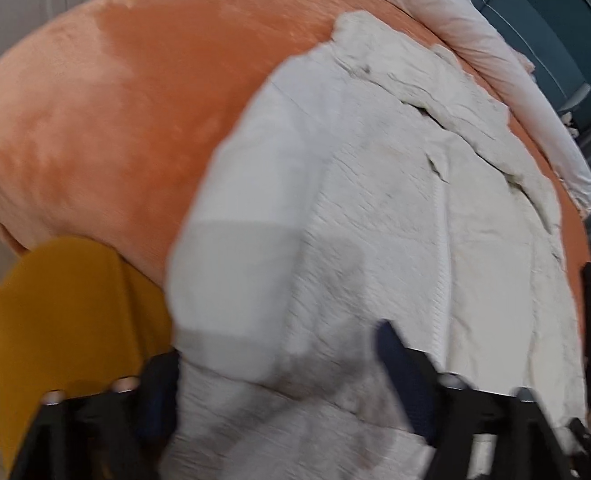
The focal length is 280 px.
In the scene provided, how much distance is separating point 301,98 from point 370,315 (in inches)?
5.86

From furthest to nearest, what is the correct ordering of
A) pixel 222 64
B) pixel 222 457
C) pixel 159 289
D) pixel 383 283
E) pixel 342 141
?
1. pixel 222 64
2. pixel 342 141
3. pixel 383 283
4. pixel 159 289
5. pixel 222 457

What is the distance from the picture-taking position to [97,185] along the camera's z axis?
0.411ft

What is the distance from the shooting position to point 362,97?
208 mm

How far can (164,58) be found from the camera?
179 mm

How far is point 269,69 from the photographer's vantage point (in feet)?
0.723

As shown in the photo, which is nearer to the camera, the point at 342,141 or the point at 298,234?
the point at 298,234

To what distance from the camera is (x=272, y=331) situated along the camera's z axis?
0.403ft

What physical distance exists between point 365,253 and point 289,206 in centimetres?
5.1

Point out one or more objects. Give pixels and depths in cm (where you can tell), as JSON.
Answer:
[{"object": "cream puffer jacket", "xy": [380, 206], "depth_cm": 17.0}, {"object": "orange bed", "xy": [120, 103], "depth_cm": 14.7}, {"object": "pale duvet", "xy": [492, 44]}]

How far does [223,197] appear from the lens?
0.132 metres

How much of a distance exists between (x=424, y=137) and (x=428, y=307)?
0.156m

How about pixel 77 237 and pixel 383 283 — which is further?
pixel 383 283

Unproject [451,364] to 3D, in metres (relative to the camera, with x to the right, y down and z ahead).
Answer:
(0.099, 0.077, 0.142)

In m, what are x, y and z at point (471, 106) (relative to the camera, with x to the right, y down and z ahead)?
(0.248, -0.193, 0.302)

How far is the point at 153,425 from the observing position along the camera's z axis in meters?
0.058

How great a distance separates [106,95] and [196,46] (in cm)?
10.1

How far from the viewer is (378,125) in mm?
197
